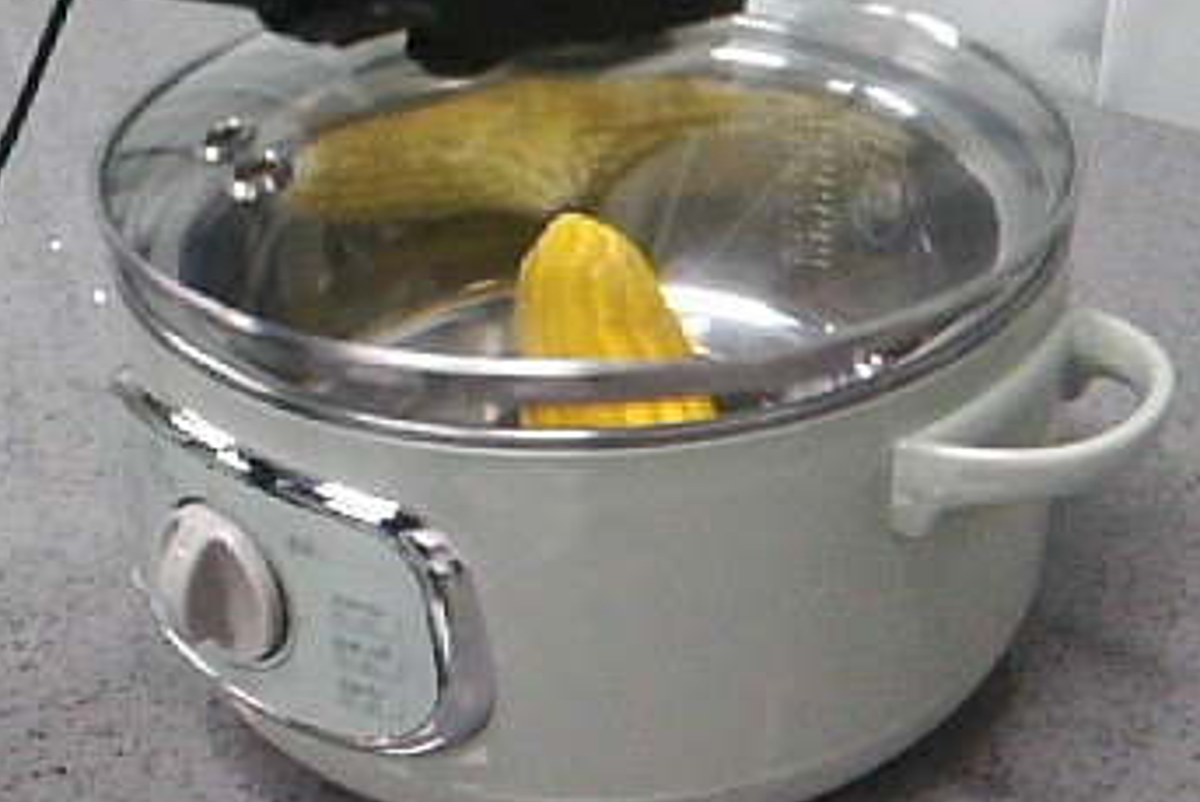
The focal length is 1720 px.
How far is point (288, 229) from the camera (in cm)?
47.6
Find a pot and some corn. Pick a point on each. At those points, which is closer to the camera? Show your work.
Pot: pixel (509, 625), depth ≈ 36.5 cm
Corn: pixel (586, 306), depth ≈ 45.9 cm
Depths: 36.5 < 45.9
Answer: pot
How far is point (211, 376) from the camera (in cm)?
37.4
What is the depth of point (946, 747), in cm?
45.8
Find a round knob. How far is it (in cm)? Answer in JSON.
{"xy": [222, 597], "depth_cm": 38.8}
